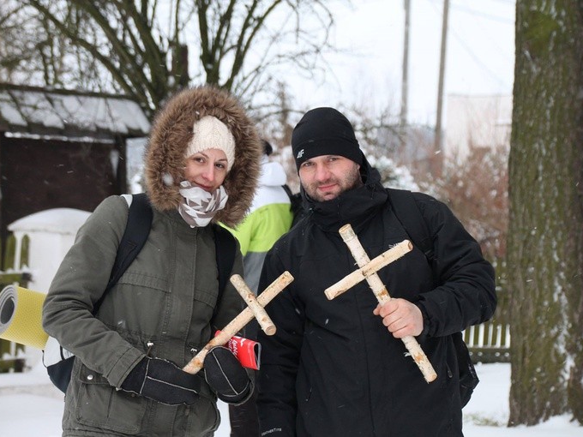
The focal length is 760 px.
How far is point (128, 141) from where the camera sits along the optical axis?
889cm

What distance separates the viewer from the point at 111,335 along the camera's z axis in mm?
2281

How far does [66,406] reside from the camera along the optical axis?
2409 millimetres

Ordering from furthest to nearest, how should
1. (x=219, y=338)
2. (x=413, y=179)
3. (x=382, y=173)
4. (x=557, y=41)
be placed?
(x=413, y=179)
(x=382, y=173)
(x=557, y=41)
(x=219, y=338)

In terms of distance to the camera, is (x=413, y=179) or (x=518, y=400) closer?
(x=518, y=400)

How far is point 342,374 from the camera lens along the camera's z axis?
247 cm

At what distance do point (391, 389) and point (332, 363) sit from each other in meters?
0.21

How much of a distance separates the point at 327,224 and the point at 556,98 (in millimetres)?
3278

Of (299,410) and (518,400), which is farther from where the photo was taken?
(518,400)

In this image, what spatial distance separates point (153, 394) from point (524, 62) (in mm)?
4060

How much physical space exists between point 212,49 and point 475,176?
366 inches

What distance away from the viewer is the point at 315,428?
8.22ft

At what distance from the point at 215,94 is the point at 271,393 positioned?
1.07 meters

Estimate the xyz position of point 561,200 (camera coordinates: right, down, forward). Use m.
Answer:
(1.87, -0.13, 5.29)

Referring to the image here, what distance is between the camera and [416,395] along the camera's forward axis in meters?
2.42

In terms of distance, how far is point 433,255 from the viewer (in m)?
2.54

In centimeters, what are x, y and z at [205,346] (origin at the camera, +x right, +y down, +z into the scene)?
(-27, 40, 241)

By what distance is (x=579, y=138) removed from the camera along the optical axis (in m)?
5.27

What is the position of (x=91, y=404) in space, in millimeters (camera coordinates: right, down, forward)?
(-615, 570, 2342)

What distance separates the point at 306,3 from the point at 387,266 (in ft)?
23.0

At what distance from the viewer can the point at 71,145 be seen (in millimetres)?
8705

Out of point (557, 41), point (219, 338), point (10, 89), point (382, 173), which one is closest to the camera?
point (219, 338)

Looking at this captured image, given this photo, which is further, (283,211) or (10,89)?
(10,89)
